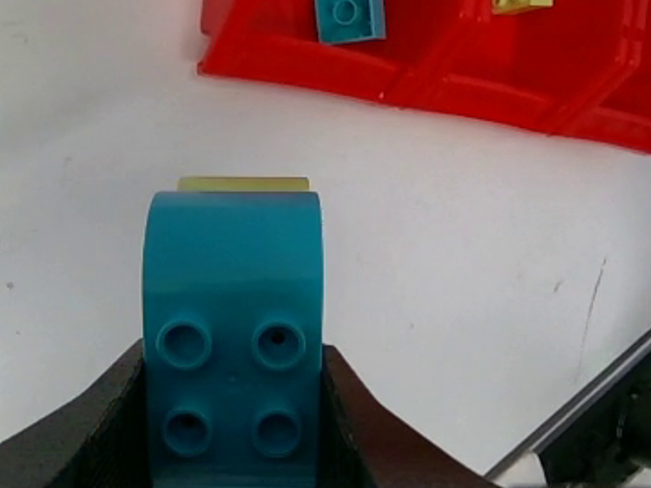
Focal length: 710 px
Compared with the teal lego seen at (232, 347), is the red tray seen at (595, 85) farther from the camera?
yes

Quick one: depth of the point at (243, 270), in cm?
~11.9 cm

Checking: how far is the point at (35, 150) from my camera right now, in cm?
~31.6 cm

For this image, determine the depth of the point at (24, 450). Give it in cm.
~8.5 cm

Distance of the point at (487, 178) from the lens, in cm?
~47.7 cm

